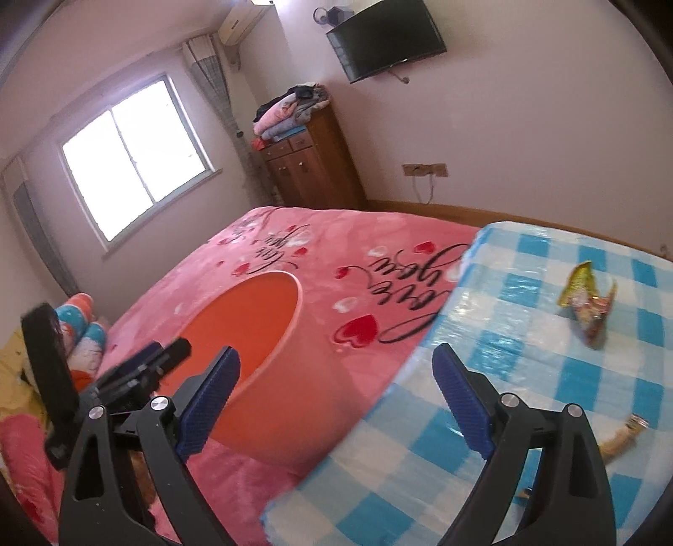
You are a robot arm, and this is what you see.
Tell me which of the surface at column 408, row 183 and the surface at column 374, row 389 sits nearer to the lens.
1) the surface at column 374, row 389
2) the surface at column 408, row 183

1)

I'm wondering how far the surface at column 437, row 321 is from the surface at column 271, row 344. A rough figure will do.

0.2 metres

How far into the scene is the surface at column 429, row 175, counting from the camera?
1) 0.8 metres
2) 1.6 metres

2)

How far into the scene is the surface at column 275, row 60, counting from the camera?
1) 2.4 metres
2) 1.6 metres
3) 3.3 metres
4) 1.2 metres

2)

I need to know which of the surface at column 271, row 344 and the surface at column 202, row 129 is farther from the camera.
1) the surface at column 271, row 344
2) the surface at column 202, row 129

2)

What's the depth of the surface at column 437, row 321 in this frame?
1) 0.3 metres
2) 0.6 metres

1)

